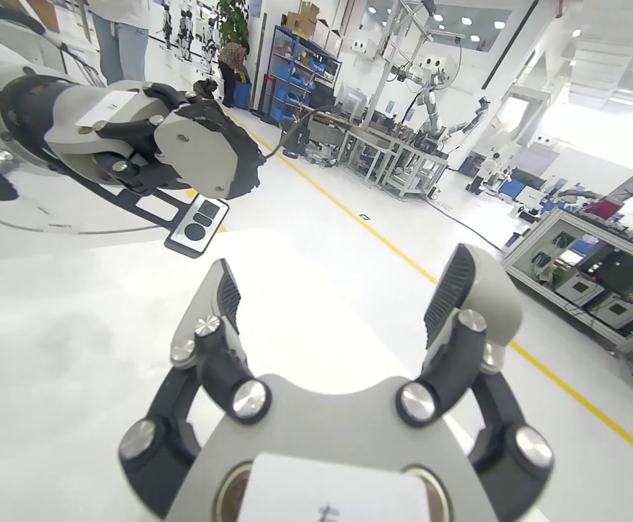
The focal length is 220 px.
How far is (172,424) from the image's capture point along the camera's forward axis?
0.199 ft

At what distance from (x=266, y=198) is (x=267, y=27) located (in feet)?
13.106

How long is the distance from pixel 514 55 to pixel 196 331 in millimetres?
7020

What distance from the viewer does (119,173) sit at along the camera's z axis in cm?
13.1

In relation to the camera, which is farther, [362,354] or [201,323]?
[362,354]

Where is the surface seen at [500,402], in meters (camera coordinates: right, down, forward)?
(0.046, 0.044, 0.062)

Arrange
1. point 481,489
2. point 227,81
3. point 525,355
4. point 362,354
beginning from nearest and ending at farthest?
point 481,489 → point 362,354 → point 525,355 → point 227,81

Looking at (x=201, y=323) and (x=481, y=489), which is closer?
(x=481, y=489)

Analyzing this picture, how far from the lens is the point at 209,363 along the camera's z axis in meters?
0.067

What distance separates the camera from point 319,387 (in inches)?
12.59

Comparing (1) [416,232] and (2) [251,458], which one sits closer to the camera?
(2) [251,458]

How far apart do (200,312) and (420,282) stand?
2133mm

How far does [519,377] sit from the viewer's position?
1.486 meters

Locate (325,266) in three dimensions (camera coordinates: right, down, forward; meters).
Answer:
(-0.082, 0.170, 1.721)

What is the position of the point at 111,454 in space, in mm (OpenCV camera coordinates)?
(-209, 196, 203)

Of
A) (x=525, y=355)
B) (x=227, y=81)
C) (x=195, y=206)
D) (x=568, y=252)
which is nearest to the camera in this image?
(x=195, y=206)

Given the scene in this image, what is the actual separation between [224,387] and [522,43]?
7095 millimetres

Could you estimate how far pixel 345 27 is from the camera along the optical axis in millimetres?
4888

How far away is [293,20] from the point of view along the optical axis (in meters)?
3.955

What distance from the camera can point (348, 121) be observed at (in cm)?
407.1

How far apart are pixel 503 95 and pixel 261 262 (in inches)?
260.87

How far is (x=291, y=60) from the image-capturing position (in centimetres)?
417.8

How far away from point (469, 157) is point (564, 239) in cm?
431.7
